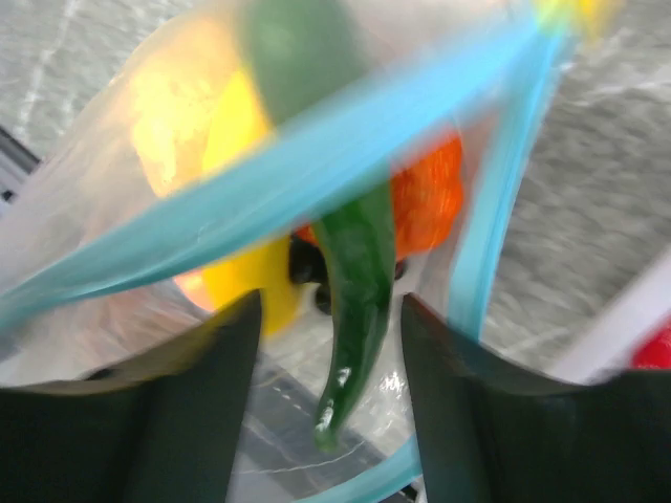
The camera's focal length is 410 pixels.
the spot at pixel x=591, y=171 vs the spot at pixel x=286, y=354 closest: the spot at pixel x=591, y=171
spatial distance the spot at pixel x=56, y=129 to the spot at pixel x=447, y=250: 408 mm
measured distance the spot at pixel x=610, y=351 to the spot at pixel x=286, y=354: 277 mm
